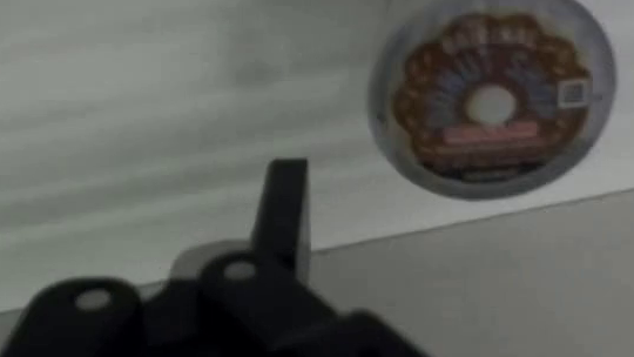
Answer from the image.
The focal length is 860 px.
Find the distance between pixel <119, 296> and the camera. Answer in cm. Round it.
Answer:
11 centimeters.
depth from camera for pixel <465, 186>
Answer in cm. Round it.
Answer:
18 centimeters.
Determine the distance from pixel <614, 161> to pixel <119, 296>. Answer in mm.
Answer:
171 millimeters.
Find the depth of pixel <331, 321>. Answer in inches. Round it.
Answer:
4 inches.
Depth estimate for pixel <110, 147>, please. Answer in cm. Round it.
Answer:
23 centimeters.
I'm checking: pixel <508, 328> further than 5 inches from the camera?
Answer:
Yep.
